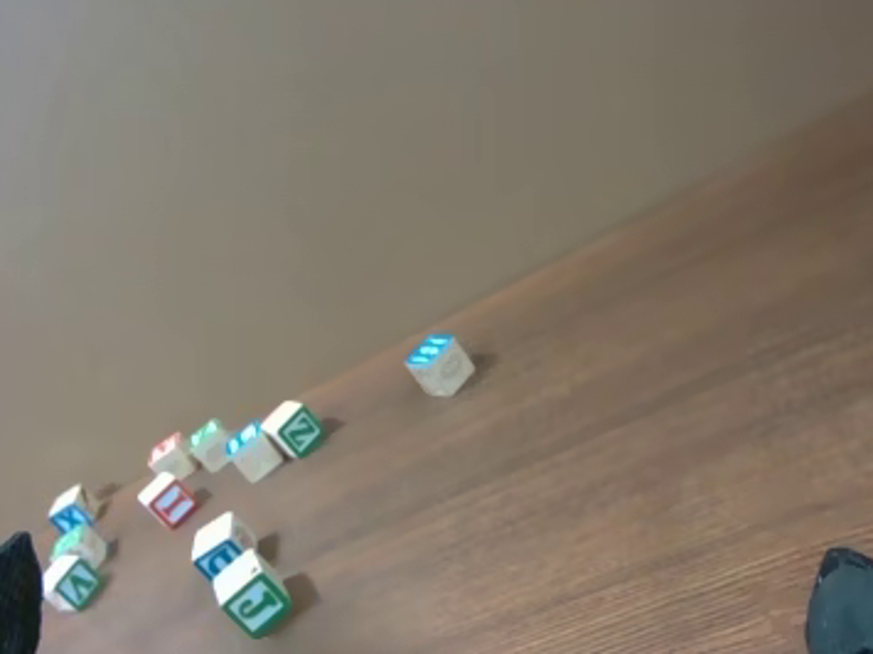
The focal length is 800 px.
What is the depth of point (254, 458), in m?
0.601
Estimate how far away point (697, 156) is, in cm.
58.9
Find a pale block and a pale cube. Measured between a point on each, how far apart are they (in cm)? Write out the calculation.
Pale block: pixel (222, 539), depth ≈ 49.4 cm
Pale cube: pixel (254, 456), depth ≈ 60.1 cm
Gap in the image plane ≈ 3.0 cm
Depth gap = 60.1 - 49.4 = 10.7 cm
Total distance = sqrt(gap in the image plane^2 + depth gap^2) = sqrt(3.0^2 + 10.7^2) = 11.1 cm
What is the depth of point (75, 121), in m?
0.606
